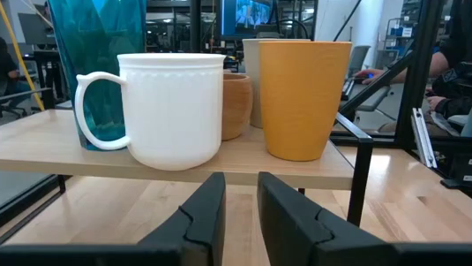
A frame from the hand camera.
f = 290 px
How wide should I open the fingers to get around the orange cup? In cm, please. 6.5 centimeters
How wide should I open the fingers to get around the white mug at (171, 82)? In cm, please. 11.2 centimeters
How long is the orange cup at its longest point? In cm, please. 9.8 centimeters
